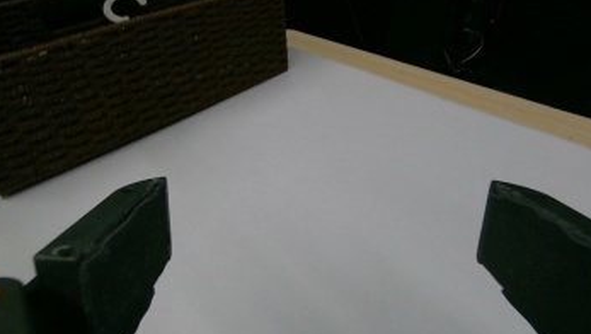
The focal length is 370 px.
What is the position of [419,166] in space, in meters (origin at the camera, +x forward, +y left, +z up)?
(0.355, -0.118, 0.001)

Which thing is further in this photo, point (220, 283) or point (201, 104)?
point (201, 104)

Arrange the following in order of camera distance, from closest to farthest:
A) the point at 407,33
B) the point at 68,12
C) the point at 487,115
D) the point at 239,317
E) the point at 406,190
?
the point at 239,317 → the point at 406,190 → the point at 487,115 → the point at 68,12 → the point at 407,33

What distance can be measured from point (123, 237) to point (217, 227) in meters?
0.246

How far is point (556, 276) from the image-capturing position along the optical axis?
0.236 ft

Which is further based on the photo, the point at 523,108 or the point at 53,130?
the point at 523,108

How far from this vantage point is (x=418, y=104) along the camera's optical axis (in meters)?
0.439

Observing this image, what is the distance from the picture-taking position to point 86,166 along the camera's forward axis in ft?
1.272

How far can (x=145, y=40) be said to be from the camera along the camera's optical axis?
37.7 centimetres

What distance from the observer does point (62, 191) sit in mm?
358

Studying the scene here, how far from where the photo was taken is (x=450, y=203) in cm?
31.4

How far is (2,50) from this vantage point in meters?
0.505

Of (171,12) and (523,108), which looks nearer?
(171,12)

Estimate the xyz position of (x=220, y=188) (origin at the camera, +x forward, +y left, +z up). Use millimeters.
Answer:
(350, 71, -20)

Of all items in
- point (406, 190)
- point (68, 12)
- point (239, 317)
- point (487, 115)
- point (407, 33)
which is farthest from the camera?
point (407, 33)

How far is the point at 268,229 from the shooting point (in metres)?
0.306

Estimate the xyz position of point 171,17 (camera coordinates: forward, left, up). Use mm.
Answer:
(386, 131, 157)

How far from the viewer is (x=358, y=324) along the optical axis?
0.238m

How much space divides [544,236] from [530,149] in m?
0.337

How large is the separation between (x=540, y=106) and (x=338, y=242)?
13.30 inches

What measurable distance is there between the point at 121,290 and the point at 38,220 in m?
0.328

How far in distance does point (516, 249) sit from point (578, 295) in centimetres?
1.7

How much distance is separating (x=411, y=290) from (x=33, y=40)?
0.604 meters
